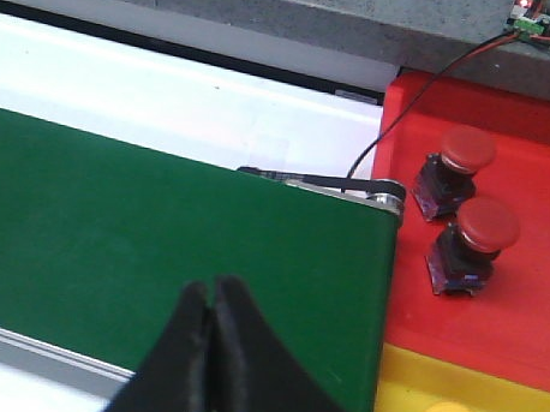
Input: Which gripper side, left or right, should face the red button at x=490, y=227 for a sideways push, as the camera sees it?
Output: right
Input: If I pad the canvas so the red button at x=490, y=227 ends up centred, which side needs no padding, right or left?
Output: left
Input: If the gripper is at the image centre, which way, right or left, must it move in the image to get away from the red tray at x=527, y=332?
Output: left
